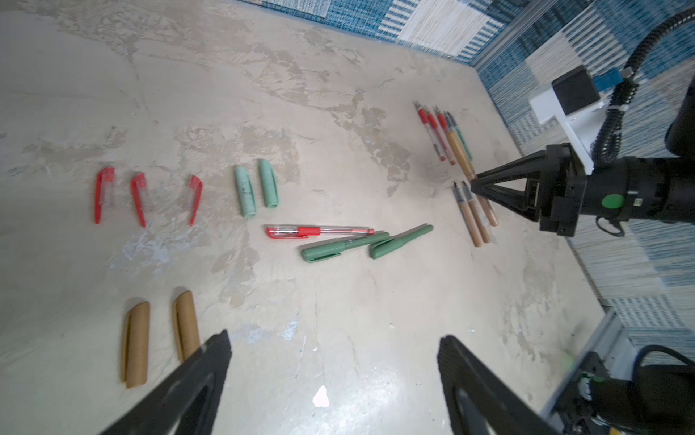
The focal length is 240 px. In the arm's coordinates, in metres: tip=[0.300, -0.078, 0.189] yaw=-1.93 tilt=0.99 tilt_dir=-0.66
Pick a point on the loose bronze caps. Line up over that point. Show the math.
Loose bronze caps: pixel (136, 343)
Spot straight below the gripper: (255, 345)
Gap right in the image ≈ -0.096 m
Gap up in the image ≈ 0.001 m
Image right, in the arm's axes = (cos(yaw), sin(yaw)) = (cos(-1.93), sin(-1.93)) = (-0.352, -0.936)
Image up, in the arm's axes = (-sin(yaw), cos(yaw)) = (0.936, -0.352)
Move = gap right * image right + gap up * image up = -0.096 * (-0.352, -0.936) + 0.001 * (0.936, -0.352) = (0.035, 0.090) m
New position = tip + move = (0.300, -0.078) + (0.035, 0.090) = (0.335, 0.012) m
Length of the move = sqrt(0.035^2 + 0.090^2) = 0.097 m
Lined up before moving (within 0.02 m)? 0.097 >= 0.02, so no
